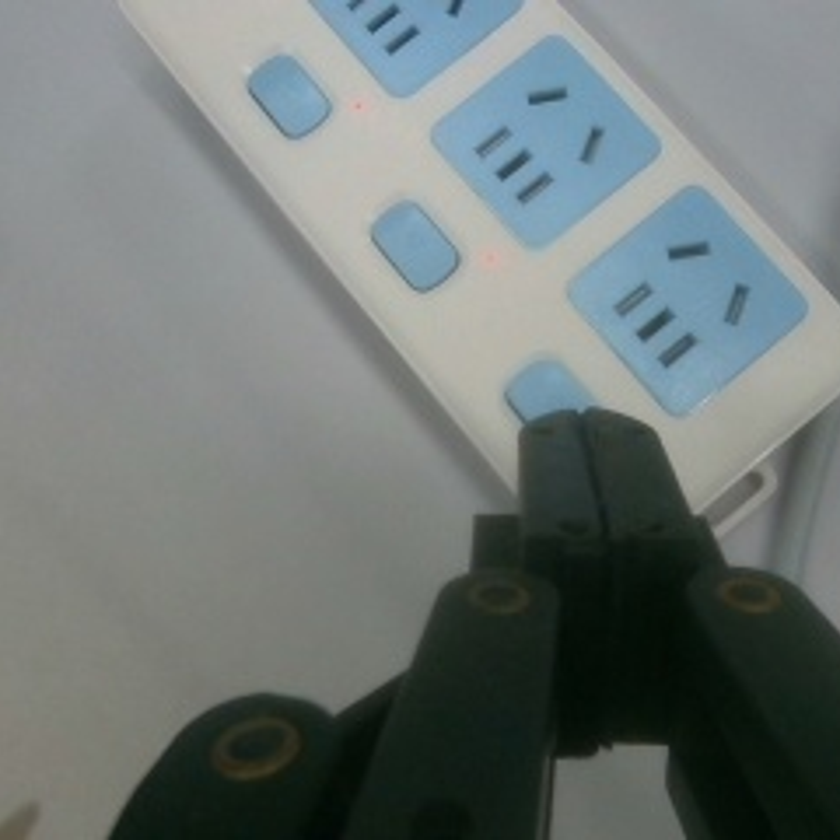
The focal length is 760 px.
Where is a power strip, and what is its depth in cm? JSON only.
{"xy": [554, 253], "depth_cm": 14.7}
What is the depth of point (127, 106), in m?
0.187
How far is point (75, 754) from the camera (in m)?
0.168
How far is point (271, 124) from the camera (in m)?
0.155
